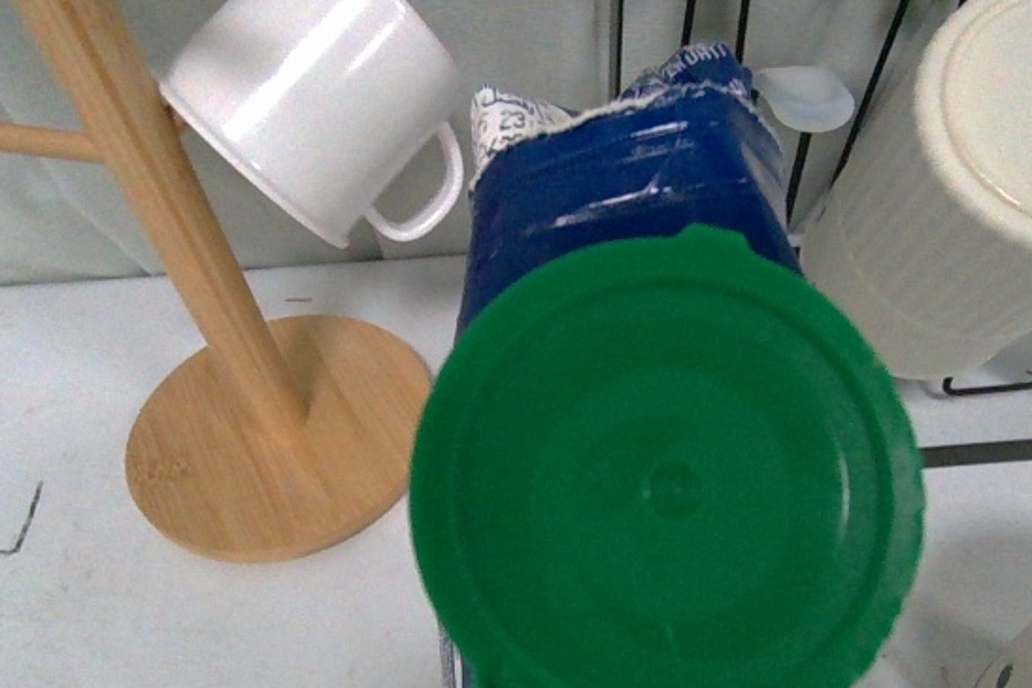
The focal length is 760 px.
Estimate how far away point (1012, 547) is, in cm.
28.1
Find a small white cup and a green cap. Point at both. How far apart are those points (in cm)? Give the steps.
Small white cup: at (319, 89), depth ≈ 20.4 cm
Green cap: at (668, 523), depth ≈ 5.7 cm
Difference across the image ≈ 12.5 cm
Depth difference = 20.4 - 5.7 = 14.7 cm
Distance = √(difference across the image² + depth difference²) = √(12.5² + 14.7²) = 19.3 cm
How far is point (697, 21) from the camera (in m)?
0.26
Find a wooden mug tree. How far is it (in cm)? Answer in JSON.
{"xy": [274, 438], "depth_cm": 30.2}
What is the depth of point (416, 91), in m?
0.22
